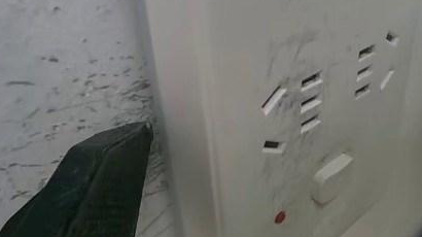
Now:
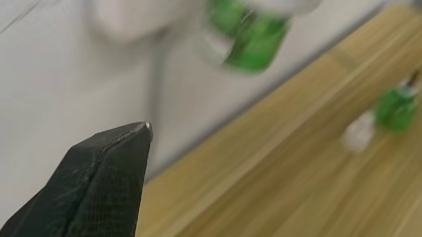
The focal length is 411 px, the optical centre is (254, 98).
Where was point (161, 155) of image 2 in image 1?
out of view
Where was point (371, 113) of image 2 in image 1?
out of view
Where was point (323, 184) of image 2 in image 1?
out of view
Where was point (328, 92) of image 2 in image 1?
out of view
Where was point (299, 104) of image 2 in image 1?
out of view
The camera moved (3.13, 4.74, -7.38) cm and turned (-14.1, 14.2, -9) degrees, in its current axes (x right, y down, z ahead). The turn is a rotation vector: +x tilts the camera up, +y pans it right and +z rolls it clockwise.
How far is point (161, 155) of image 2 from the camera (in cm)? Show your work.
Match in image 1: out of view, so can't triangulate
Depth by eye ≈ 34.8 cm
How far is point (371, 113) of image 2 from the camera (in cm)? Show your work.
Match in image 1: out of view, so can't triangulate
Depth by eye ≈ 45.9 cm
